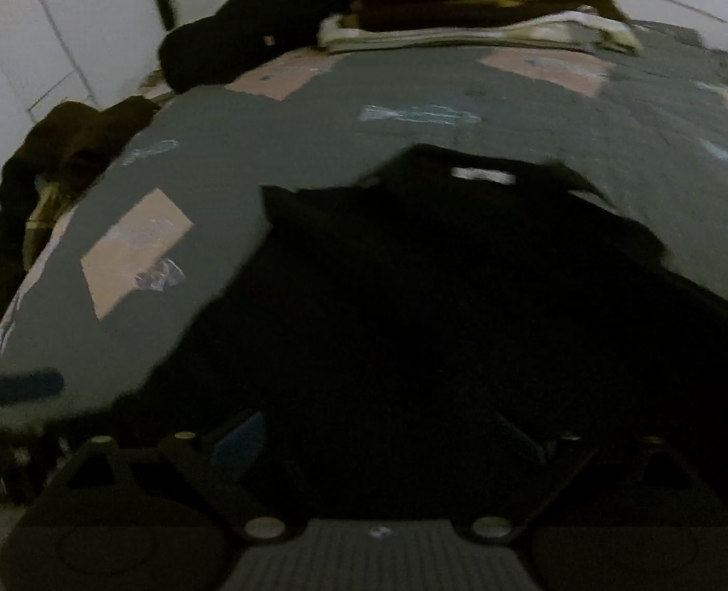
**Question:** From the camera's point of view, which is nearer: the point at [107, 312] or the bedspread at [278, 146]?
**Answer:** the point at [107, 312]

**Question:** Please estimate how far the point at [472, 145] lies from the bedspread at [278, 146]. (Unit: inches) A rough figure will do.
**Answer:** 11 in

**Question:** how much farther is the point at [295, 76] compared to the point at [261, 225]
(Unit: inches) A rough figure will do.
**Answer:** 10 in

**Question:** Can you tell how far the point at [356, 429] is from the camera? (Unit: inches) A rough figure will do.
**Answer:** 10 in

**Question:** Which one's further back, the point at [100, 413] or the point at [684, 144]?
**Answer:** the point at [684, 144]

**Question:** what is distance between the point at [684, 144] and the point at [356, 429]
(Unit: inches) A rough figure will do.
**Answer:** 23 in

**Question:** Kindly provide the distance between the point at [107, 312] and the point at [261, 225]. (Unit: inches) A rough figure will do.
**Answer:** 9 in

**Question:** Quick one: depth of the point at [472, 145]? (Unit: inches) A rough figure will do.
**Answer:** 17 in

